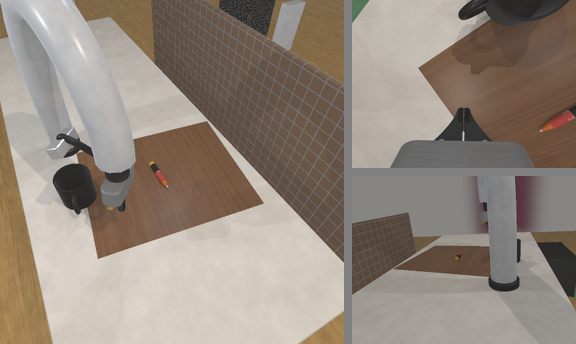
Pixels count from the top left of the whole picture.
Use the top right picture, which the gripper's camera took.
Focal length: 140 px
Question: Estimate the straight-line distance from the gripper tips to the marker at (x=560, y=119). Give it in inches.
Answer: 7.0

